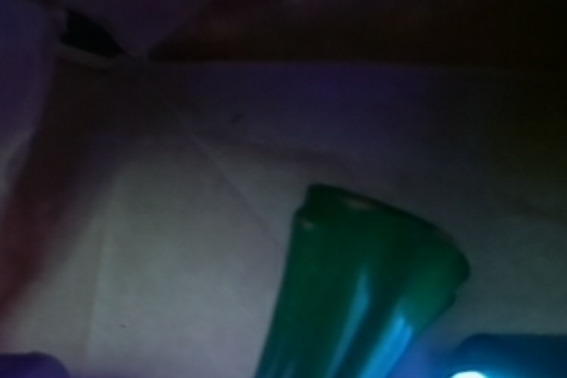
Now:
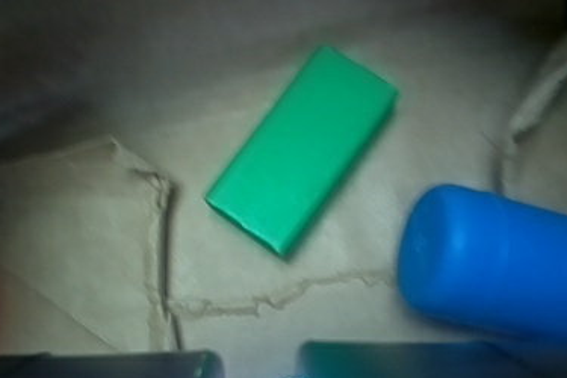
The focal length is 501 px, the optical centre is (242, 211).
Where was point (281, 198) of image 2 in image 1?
out of view
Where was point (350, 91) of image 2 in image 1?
out of view
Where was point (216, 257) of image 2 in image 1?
out of view
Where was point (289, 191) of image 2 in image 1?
out of view
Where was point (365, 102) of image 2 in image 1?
out of view
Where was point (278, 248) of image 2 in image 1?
out of view
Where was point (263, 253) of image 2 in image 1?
out of view
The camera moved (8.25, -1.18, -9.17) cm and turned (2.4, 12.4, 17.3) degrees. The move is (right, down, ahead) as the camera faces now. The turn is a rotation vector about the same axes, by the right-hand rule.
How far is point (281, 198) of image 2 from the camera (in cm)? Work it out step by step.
Same point in image 1: out of view, so can't triangulate
Depth by eye ~ 14.3 cm
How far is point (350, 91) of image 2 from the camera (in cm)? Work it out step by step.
Same point in image 1: out of view, so can't triangulate
Depth by eye ~ 14.6 cm
